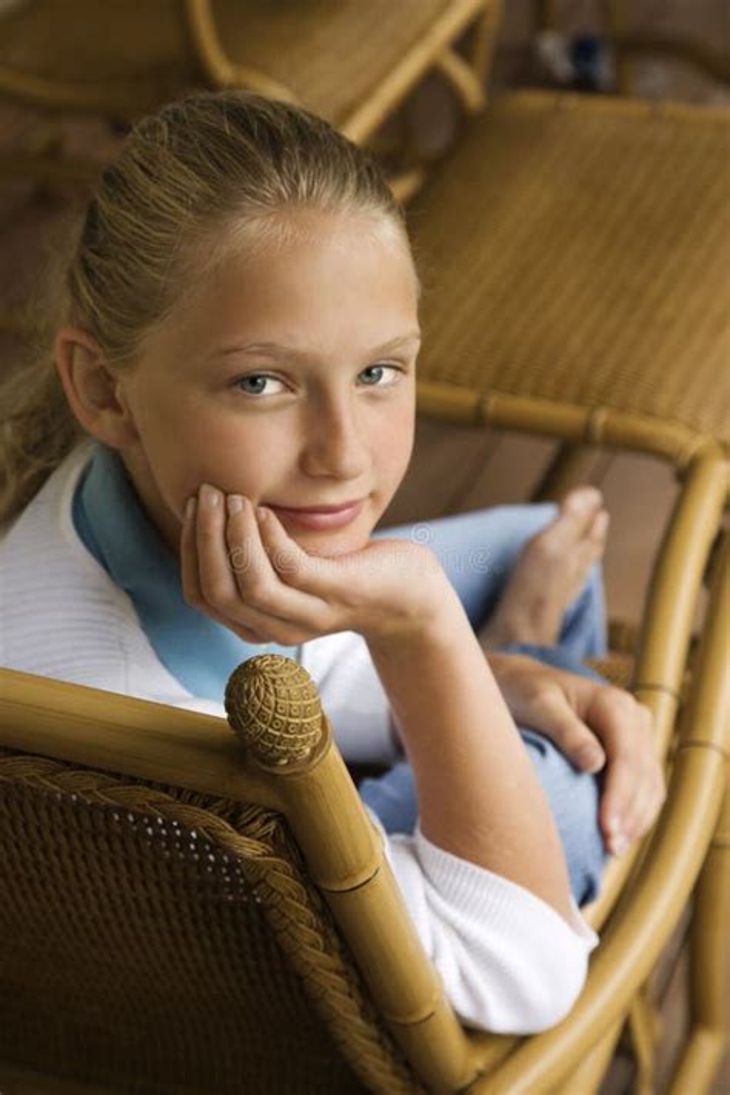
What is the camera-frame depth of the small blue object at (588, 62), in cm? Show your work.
Edge pixels: (590, 33), (590, 92)
Real size across the line of sight ≈ 7.5 cm
Size in the image = 92 - 33 = 59 px
Focal length ≈ 3150 px
Depth = focal length × real size / size in the image = 3150 × 7.5 / 59 = 400.4 cm
